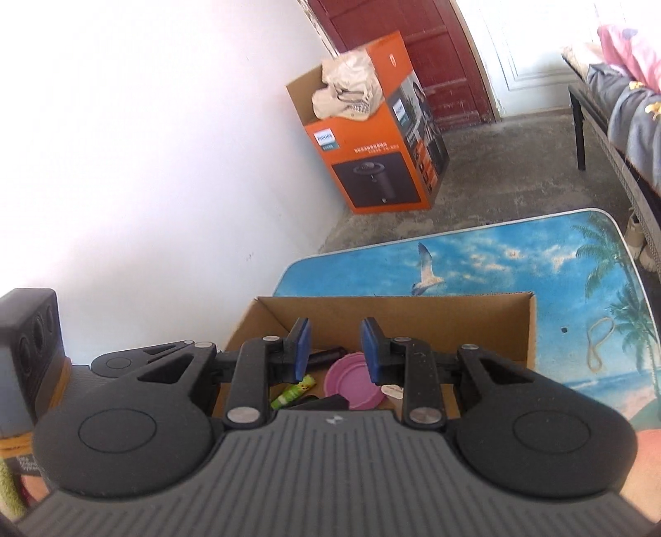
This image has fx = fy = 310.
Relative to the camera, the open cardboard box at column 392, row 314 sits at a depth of 289 mm.
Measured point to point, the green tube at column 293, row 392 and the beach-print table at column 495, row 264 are 315 mm apart.
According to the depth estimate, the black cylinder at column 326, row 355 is 377 mm from the camera.
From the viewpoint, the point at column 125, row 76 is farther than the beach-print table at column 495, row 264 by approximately 357 mm.
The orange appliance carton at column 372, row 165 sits 1308 mm from the camera.
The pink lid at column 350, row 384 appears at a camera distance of 344 mm.
